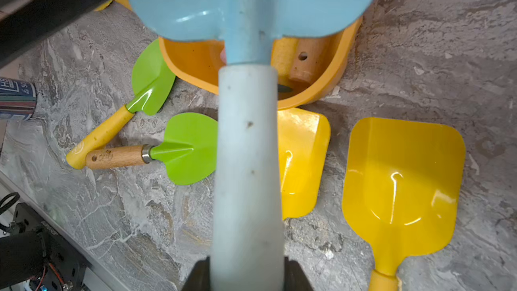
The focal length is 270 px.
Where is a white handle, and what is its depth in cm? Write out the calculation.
Position in the image: (233, 262)
Edges: (213, 213), (281, 213)
Size in pixels = 281 − 213 = 68 px
True size ≈ 1.8 cm
Distance from the camera = focal length × true size / size in pixels = 270 × 1.8 / 68 = 7.1 cm
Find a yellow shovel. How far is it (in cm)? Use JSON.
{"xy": [405, 162], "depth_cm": 18.7}
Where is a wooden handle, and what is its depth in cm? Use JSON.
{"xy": [125, 156], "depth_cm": 30.5}
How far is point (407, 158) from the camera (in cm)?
18.5
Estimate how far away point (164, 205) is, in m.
0.305
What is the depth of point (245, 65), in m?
0.075
